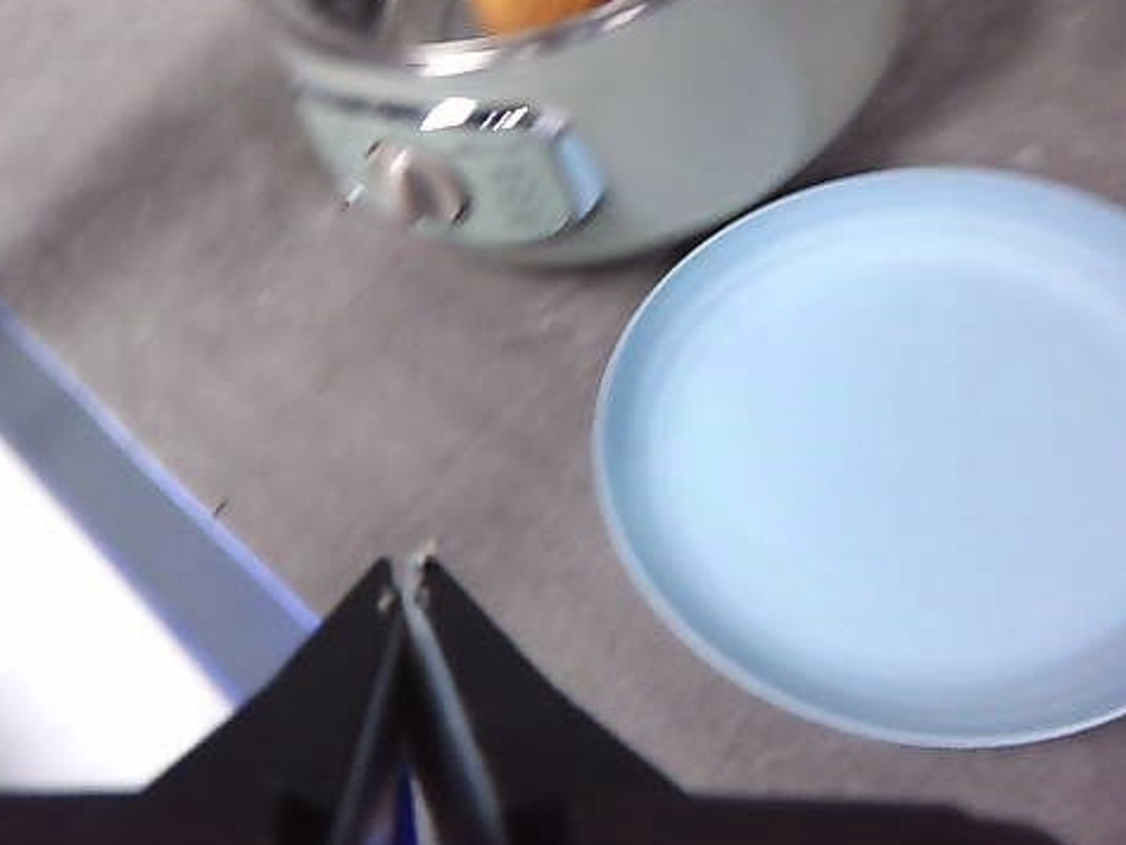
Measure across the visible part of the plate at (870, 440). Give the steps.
Actual size ~ 19.5 cm
Opposite edges: (871, 174), (871, 734)
Size in the image = 734 - 174 = 560 px
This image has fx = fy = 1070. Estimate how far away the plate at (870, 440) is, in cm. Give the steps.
Depth = focal length * actual size / size in the image = 1070 * 19.5 / 560 = 37.3 cm
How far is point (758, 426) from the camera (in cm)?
38.2
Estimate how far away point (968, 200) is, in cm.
37.7
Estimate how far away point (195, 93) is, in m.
0.599
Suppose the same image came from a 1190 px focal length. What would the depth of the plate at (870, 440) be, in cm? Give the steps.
Depth = focal length * actual size / size in the image = 1190 * 19.5 / 560 = 41.4 cm
